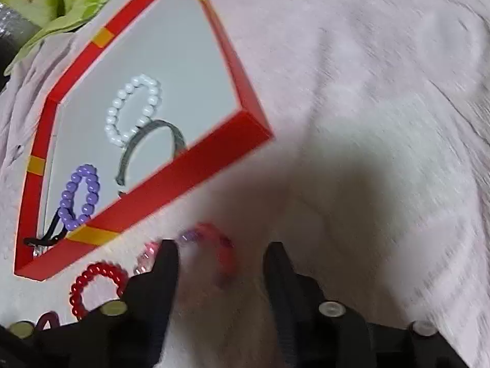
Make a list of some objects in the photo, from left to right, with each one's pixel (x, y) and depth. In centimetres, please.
1. purple beaded bracelet: [88, 172], 25.4 cm
2. red beaded bracelet: [118, 275], 18.9 cm
3. white beaded bracelet: [152, 86], 24.3 cm
4. dark grey bracelet: [179, 143], 20.2 cm
5. pink beaded bracelet: [207, 232], 16.1 cm

